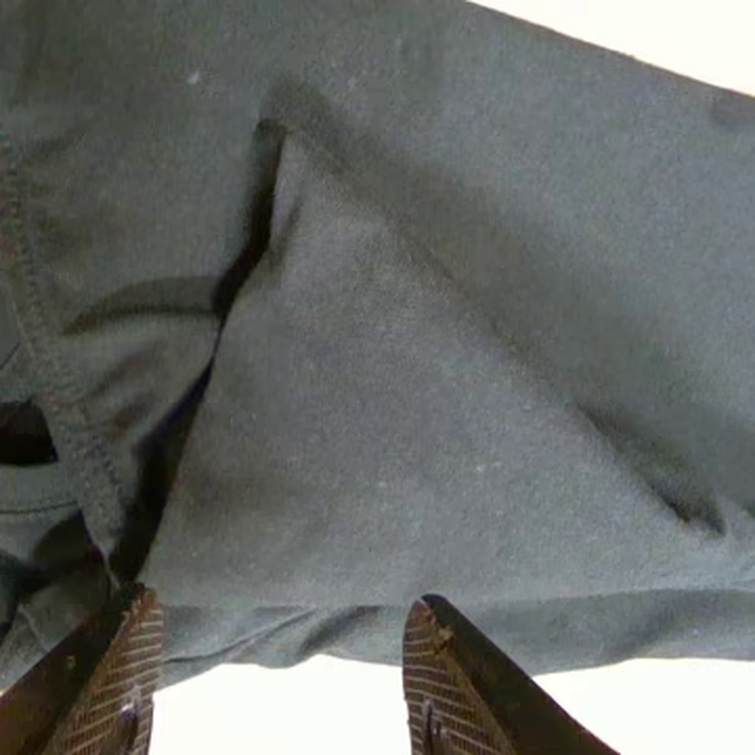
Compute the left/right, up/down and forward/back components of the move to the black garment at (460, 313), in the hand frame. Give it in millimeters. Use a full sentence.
The gripper-frame move from the fingertips to the black garment is 50 mm right, 3 mm up and 115 mm forward.

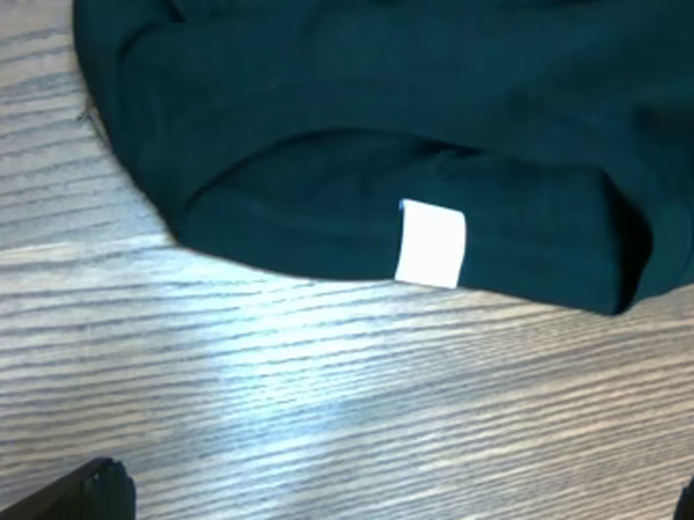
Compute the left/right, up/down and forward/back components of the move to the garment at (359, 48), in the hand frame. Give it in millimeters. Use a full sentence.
The gripper-frame move from the fingertips to the garment is 20 mm left, 32 mm up and 207 mm forward.

